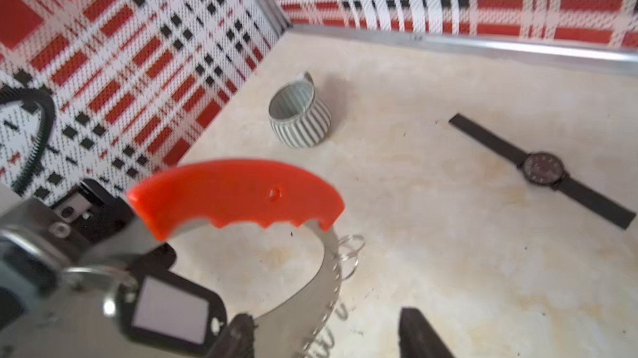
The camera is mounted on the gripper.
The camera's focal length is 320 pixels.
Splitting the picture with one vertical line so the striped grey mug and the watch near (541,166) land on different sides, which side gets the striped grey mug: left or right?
left

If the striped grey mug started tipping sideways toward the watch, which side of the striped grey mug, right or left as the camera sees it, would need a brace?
right

